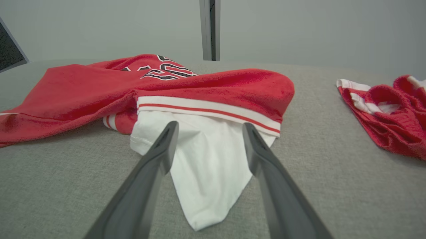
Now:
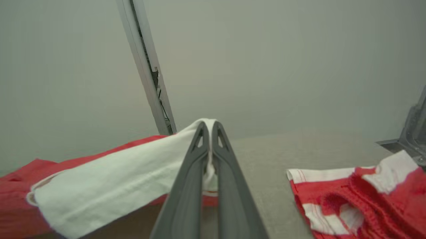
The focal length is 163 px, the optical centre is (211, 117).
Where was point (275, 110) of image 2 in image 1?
[320, 58]
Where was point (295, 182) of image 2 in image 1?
[343, 87]
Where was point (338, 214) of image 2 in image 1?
[377, 104]
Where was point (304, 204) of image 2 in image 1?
[351, 93]
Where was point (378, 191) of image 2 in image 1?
[418, 86]
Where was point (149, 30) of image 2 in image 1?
out of view
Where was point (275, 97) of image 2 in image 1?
[326, 44]
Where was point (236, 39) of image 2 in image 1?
out of view
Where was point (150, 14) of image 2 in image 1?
out of view
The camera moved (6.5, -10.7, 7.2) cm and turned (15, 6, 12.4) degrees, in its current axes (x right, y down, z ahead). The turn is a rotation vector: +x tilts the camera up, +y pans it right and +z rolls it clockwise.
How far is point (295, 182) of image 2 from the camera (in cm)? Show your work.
Match in image 1: (343, 87)
Lens distortion: small
Without the rotation = (343, 87) rotated by (-15, -6, -12.4) degrees = (309, 107)
Disparity in y = 107 − 182 = -75 px
Pixels from centre = 107 − 117 = -10 px
Depth = (focal length × move down − pixels from centre × move ahead) / disparity = (163 × (-10.7) − (-10) × 7.2) / (-75) = (-1744.1 − (-72)) / (-75) = -1672.1 / (-75) = 22.3 cm
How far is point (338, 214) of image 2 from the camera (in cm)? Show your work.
Match in image 1: (377, 104)
Lens distortion: too large to triangulate
Depth by eye ≈ 16.6 cm
